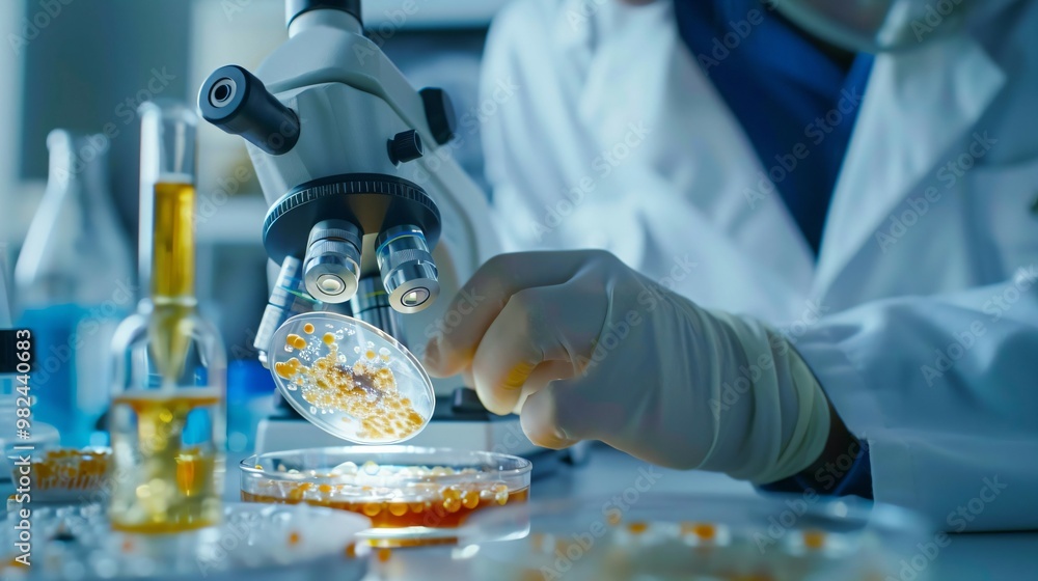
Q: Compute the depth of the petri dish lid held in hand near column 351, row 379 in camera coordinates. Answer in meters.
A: 0.32 m
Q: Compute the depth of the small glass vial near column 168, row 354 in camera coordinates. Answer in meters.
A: 0.24 m
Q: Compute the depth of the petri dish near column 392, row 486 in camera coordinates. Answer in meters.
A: 0.31 m
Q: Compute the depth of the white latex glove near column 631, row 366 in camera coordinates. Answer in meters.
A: 0.36 m
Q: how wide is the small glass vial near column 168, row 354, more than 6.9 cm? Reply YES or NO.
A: NO
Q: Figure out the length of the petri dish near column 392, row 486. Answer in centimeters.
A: 9 cm
